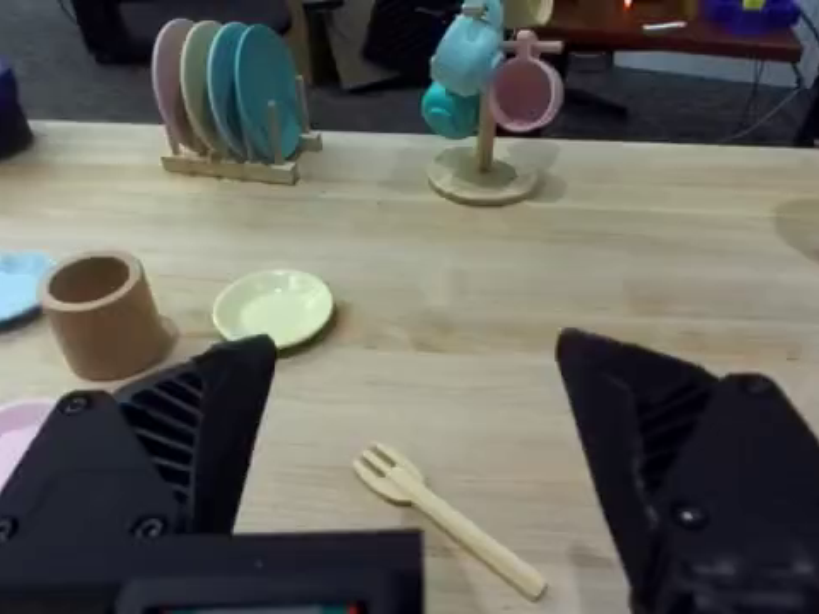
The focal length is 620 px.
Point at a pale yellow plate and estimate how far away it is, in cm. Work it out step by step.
Pixel: (273, 304)
Endpoints: (214, 309), (331, 309)
Apparent span = 331 - 214 = 117 px
True span ~ 7.8 cm
Distance from the camera = focal length * true span / apparent span = 620 * 7.8 / 117 = 41.3 cm
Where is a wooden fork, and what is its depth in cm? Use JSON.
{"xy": [388, 471], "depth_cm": 32.6}
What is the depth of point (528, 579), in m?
0.282
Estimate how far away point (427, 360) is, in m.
0.395
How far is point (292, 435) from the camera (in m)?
0.349
